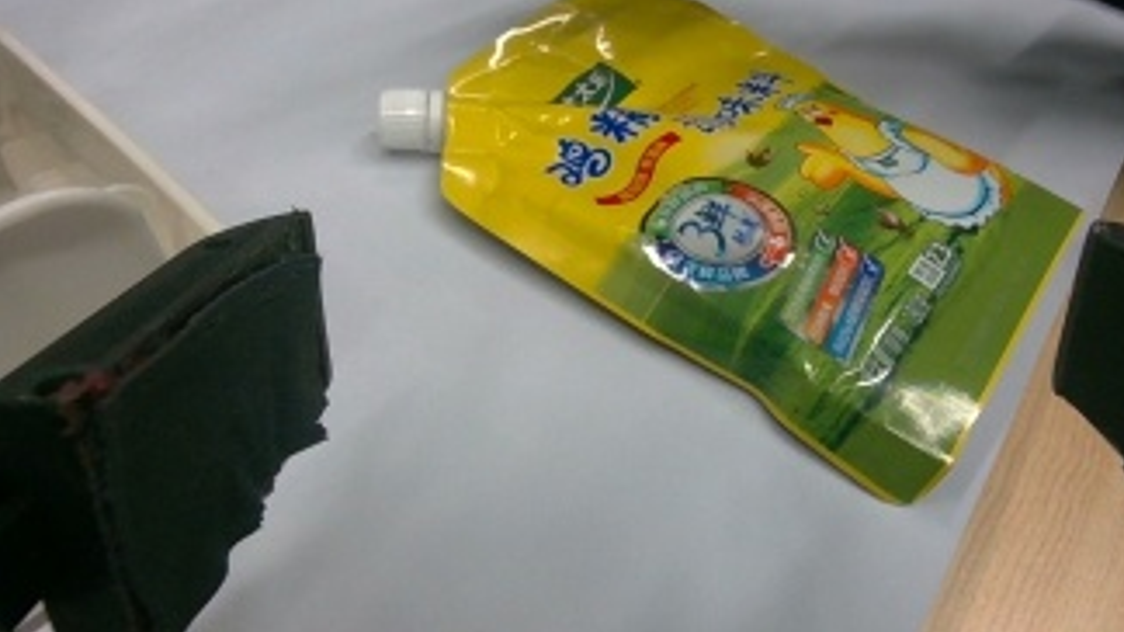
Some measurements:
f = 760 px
Query: If a sideways scanning beam hits the seaweed pouch near (813, 244) after the white screw cap near (414, 105), is it travelling toward the left or right?
Result: right
Query: Shove the seaweed pouch near (813, 244) away from the white screw cap near (414, 105): does it go left or right in this picture?
Result: right
